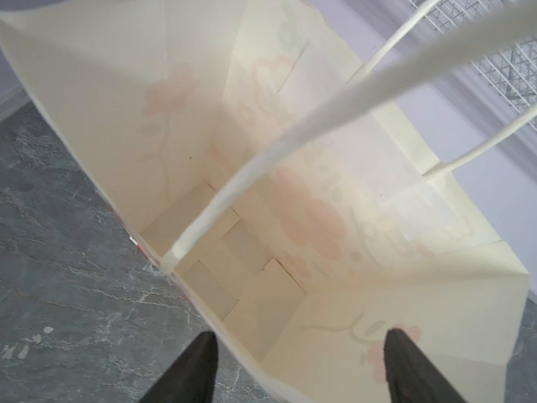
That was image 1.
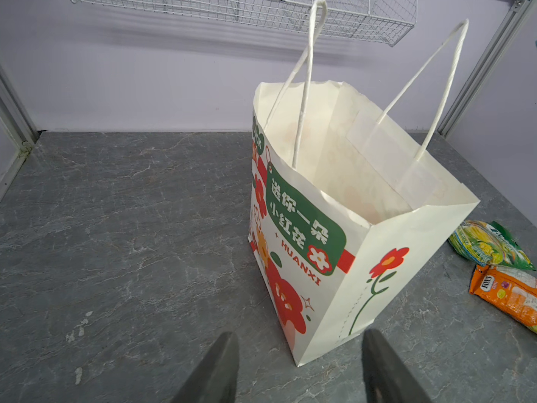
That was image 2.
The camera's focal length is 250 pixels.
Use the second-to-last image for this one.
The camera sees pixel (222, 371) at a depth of 30.4 cm.
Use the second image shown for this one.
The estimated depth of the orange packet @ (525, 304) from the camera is 38.9 cm.
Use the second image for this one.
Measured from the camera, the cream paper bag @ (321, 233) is 19.1 cm away.
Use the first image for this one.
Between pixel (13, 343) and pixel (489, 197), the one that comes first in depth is pixel (13, 343).
